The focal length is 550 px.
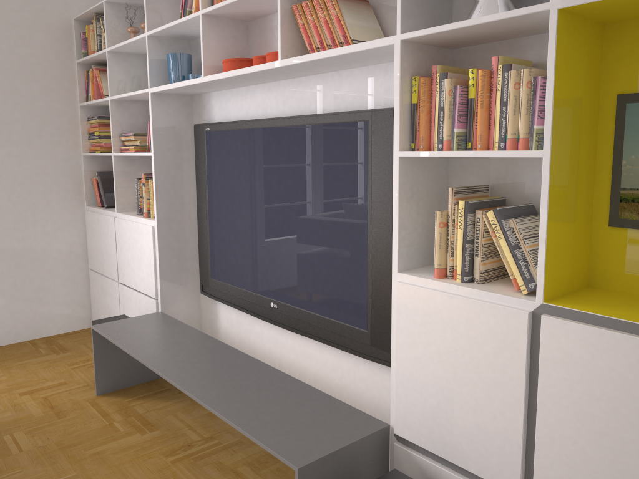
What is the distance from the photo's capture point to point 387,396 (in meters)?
2.46

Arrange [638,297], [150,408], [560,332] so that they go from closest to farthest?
[560,332]
[638,297]
[150,408]

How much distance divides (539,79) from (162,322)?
2.56m

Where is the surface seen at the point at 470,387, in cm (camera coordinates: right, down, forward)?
(48, 50, 175)

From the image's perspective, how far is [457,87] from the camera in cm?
173

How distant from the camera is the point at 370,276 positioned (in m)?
2.35

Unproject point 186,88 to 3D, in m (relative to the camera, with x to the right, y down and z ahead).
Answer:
(-0.76, -0.79, 3.16)

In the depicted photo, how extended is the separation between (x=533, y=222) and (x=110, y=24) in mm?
3281

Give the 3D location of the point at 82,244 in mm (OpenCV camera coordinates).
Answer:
(-1928, 132, 4505)

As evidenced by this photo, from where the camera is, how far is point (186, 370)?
2.59 m

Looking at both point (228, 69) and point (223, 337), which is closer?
point (228, 69)

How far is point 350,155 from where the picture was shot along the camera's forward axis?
2374mm

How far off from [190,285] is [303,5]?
206 centimetres

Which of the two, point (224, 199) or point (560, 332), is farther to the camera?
point (224, 199)

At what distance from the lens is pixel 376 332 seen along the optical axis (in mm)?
2354

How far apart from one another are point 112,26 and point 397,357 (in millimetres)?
3134

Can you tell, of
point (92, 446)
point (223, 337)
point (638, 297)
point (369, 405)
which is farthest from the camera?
point (223, 337)

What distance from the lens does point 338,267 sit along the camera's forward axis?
8.21 ft

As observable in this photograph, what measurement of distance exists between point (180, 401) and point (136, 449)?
532 millimetres

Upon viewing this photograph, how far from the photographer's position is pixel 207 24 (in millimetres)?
2842

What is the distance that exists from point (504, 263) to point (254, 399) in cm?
118

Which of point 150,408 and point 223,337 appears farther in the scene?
point 223,337

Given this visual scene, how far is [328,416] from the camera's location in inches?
83.7
